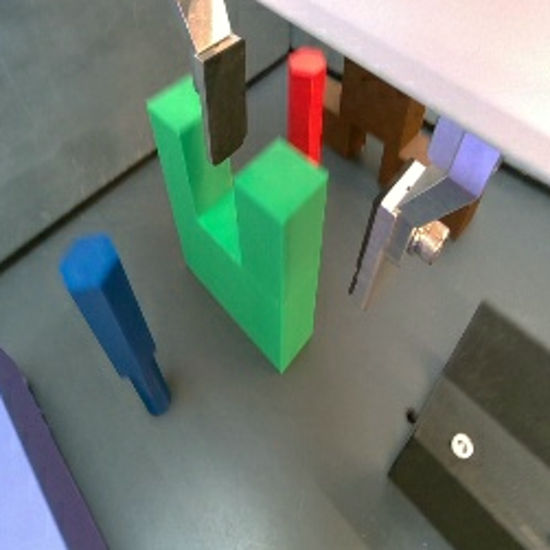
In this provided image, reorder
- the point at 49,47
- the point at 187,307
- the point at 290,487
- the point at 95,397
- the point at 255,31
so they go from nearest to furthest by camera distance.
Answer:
the point at 290,487, the point at 95,397, the point at 187,307, the point at 49,47, the point at 255,31

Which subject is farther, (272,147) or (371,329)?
(371,329)

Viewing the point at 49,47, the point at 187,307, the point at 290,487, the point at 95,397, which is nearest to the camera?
the point at 290,487

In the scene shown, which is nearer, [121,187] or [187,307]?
[187,307]

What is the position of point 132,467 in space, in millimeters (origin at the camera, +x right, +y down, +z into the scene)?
(-79, 81, 188)

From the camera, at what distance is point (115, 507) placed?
0.587ft

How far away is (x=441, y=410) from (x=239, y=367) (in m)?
0.120

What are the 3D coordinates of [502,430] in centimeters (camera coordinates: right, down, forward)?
(12.5, 6.4, 19.0)

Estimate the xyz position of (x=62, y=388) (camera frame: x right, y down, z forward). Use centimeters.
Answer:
(-13.4, 5.4, 21.1)

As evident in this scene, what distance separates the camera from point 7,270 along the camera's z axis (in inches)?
10.13

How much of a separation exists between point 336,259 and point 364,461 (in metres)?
0.110

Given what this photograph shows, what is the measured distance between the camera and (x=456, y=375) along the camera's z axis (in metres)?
0.201

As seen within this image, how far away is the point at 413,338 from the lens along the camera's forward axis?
0.739 feet

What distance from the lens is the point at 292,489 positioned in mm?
183

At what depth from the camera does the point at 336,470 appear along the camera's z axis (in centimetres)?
18.7

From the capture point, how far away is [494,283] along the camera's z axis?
0.245 m

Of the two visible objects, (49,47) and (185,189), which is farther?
(49,47)

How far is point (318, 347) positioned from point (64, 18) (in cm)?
28.2

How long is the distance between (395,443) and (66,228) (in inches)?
10.74

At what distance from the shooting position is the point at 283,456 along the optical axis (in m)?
0.191

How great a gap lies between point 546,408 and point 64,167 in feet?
1.138

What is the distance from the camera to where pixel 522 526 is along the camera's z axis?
13.1cm

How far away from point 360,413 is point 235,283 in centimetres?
9.3
